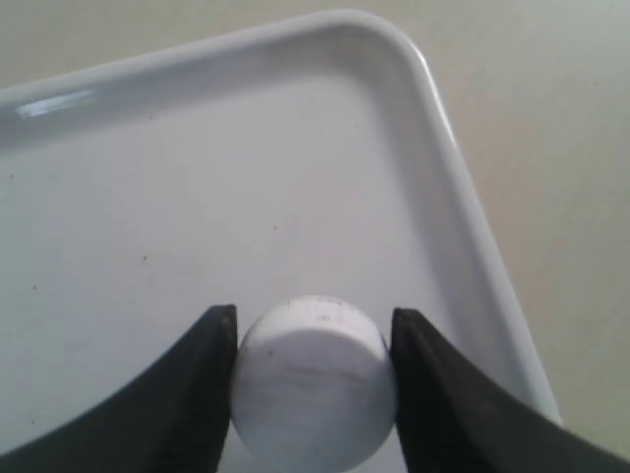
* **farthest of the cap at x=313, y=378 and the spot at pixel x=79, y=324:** the spot at pixel x=79, y=324
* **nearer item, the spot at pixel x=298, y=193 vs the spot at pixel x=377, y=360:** the spot at pixel x=377, y=360
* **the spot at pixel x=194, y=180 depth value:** 16.6 cm
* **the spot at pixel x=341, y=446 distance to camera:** 6.4 cm
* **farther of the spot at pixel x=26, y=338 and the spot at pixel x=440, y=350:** the spot at pixel x=26, y=338
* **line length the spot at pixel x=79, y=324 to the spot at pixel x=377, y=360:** 10.7 cm
